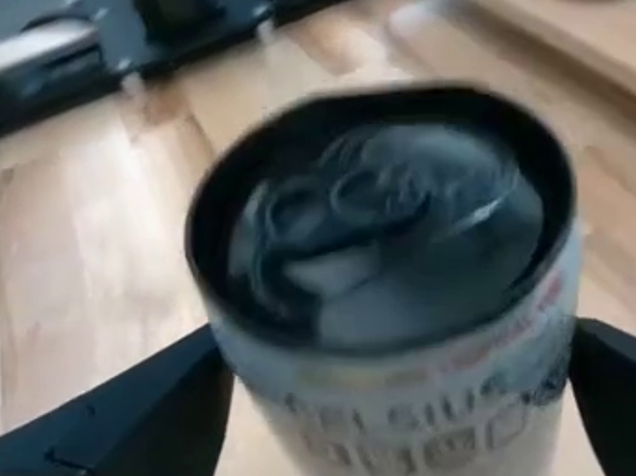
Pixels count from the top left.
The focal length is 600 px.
### Can you see whether the spot at pixel (106, 278) or the spot at pixel (508, 326) is farther from the camera?
the spot at pixel (106, 278)

### Work out which of the spot at pixel (458, 102) and the spot at pixel (579, 441) is closer to the camera.
the spot at pixel (458, 102)

### How far away from the viewer does the spot at pixel (197, 438) sit? Give it in millimeters.
87mm

